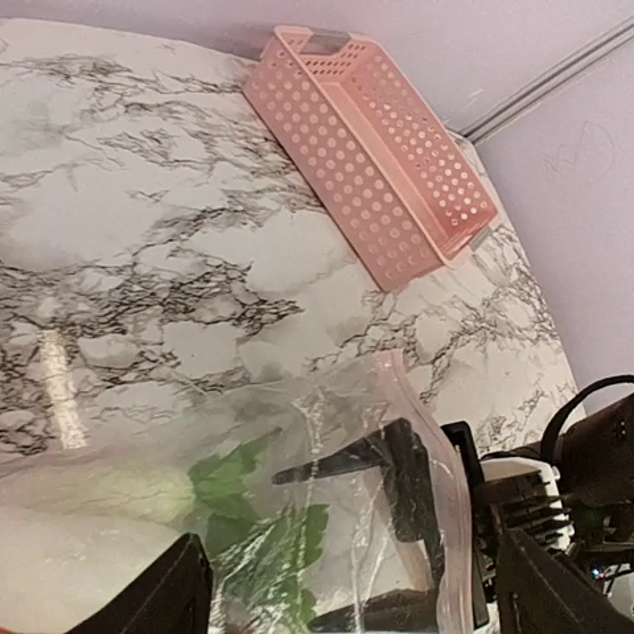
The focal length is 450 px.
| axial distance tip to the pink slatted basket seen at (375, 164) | 33.6 cm |
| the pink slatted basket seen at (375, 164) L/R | right |
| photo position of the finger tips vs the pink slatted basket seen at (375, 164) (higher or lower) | lower |
